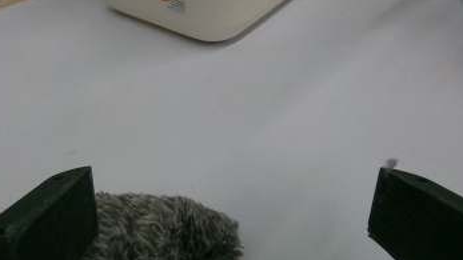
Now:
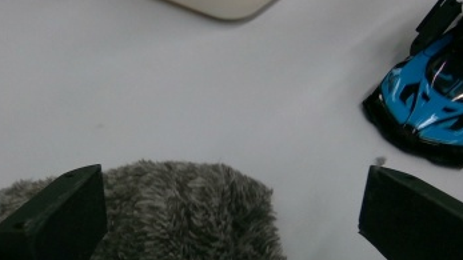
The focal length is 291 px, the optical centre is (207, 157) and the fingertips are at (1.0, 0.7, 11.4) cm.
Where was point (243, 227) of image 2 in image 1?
out of view
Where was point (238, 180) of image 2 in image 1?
[197, 214]
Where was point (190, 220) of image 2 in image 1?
out of view
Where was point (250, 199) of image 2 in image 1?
[210, 234]
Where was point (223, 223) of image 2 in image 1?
out of view
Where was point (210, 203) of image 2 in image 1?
[156, 243]
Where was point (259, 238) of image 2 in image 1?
out of view
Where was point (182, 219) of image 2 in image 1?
out of view
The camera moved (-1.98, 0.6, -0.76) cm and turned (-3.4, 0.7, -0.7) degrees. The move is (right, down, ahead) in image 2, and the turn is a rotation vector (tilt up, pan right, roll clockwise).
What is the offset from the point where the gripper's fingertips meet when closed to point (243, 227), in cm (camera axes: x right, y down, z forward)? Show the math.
Same point in image 1: out of view, so can't triangulate
Depth ≈ 13.3 cm
Right of the camera = (x - centre x) · depth / focal length = (243 - 207) · 13.3 / 291 = 1.6 cm
Down from the camera = (y - centre y) · depth / focal length = (227 - 157) · 13.3 / 291 = 3.2 cm
From the fingertips = (right, down, depth) - fingertips = (1.6, 3.2, 13.3) - (1.0, 0.7, 11.4) = (0.6, 2.5, 1.9) cm
Would closing now pinch that exact spot? no
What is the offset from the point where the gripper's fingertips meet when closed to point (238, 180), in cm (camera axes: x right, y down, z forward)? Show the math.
Same point in image 1: (197, 214)
Lens distortion: small
With the camera's turn undone = (197, 214) rotated by (3.4, -0.7, 0.7) degrees = (193, 196)
Disparity in x = 193 - 238 = -45 px
Pixels from centre = 193 - 207 = -14 px
Depth = (focal length · move right - pixels from centre · move ahead) / disparity = (291 · (-1.98) - (-14) · (-0.76)) / (-45) = (-576.18 - 10.64) / (-45) = -586.82 / (-45) = 13.0 cm
Right of the camera = (x - centre x) · depth / focal length = (238 - 207) · 13.0 / 291 = 1.4 cm
Down from the camera = (y - centre y) · depth / focal length = (180 - 157) · 13.0 / 291 = 1.0 cm
From the fingertips = (right, down, depth) - fingertips = (1.4, 1.0, 13.0) - (1.0, 0.7, 11.4) = (0.4, 0.3, 1.6) cm
Would closing now pinch that exact spot? maybe
